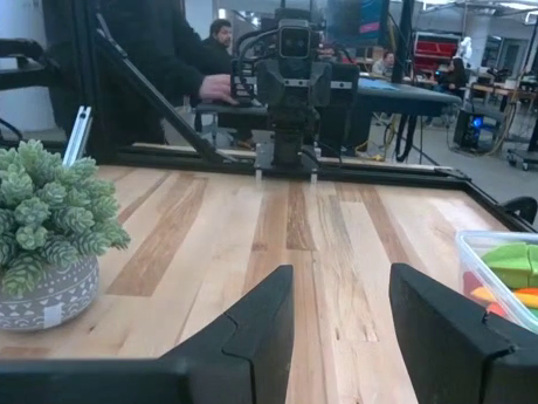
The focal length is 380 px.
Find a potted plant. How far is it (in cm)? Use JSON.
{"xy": [26, 226], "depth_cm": 26.5}
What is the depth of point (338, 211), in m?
0.618
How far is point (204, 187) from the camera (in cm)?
66.5
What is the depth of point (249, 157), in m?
0.817
